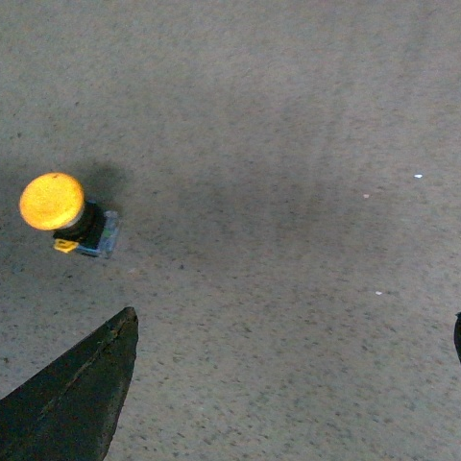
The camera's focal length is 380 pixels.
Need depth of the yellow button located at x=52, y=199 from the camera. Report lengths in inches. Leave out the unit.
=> 9.3
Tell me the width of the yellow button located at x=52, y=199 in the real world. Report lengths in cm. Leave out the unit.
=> 3.8
